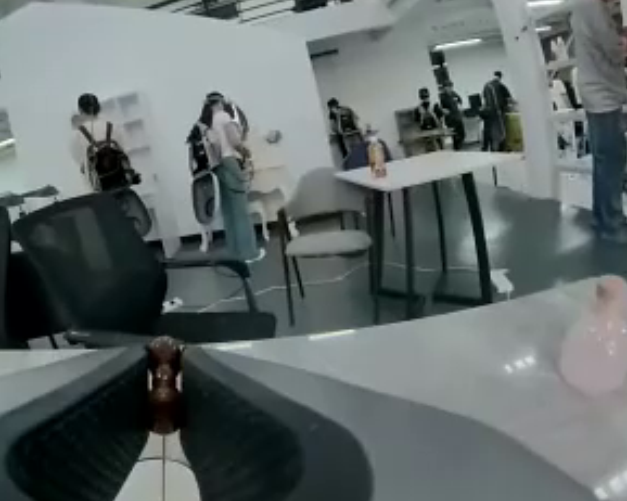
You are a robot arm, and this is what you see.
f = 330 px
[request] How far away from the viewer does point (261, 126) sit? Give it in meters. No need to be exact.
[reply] approximately 3.11 meters
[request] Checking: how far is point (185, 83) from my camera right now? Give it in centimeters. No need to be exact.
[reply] approximately 286 centimeters
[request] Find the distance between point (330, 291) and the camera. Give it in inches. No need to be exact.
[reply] approximately 86 inches
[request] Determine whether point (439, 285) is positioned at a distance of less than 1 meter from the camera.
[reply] nope
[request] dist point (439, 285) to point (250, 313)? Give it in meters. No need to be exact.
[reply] approximately 1.21 meters
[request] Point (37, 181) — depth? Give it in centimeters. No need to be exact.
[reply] approximately 293 centimeters
